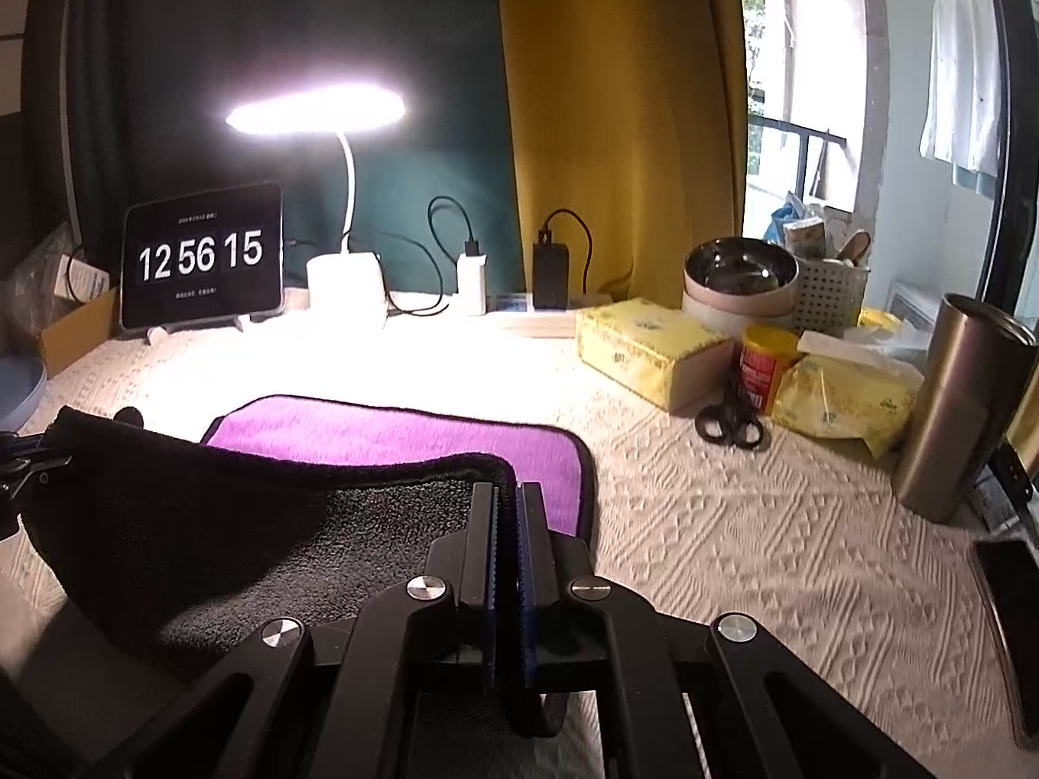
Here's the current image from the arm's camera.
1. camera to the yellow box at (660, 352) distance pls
36 cm.
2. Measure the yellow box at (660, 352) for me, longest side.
14 cm.
